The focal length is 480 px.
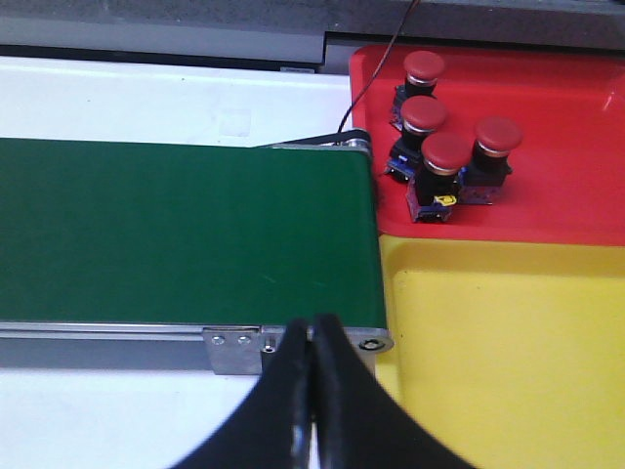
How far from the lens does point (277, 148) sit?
14.67 inches

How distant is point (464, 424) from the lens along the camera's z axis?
0.323 metres

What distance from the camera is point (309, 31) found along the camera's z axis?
501 millimetres

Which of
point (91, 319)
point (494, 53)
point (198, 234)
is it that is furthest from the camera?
point (494, 53)

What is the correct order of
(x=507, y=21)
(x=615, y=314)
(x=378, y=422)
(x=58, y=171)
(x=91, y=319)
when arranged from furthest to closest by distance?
(x=507, y=21), (x=615, y=314), (x=58, y=171), (x=91, y=319), (x=378, y=422)

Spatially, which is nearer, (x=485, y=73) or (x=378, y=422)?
(x=378, y=422)

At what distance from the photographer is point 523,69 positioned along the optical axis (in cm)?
52.7

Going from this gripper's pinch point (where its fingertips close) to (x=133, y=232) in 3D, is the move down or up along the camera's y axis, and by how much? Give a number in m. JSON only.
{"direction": "up", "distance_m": 0.026}

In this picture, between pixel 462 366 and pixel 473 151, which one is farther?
pixel 473 151

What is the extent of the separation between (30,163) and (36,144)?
0.063ft

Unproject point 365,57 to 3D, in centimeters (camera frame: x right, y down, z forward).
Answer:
(6.0, -17.7, 51.5)

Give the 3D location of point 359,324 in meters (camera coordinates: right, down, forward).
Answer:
(0.030, 0.060, 0.287)

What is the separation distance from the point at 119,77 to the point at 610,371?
52.8cm

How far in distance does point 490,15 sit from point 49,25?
450mm

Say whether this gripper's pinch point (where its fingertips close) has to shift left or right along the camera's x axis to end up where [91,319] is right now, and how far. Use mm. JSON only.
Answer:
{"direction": "left", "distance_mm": 129}

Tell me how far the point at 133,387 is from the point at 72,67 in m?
0.371

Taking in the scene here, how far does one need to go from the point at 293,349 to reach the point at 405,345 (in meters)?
0.277

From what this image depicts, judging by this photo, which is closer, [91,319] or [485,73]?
[91,319]

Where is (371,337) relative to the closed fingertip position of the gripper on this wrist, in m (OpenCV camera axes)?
(0.034, 0.036, 0.169)

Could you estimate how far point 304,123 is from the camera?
0.496m

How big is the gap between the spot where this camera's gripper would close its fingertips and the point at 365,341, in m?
0.178

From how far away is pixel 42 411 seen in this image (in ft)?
1.024

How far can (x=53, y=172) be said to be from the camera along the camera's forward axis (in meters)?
0.345

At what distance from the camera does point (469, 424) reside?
0.323 metres

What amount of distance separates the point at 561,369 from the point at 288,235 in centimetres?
21.9

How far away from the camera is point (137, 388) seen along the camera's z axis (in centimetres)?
32.5

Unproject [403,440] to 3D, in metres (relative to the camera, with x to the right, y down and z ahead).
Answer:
(0.013, 0.029, 0.066)
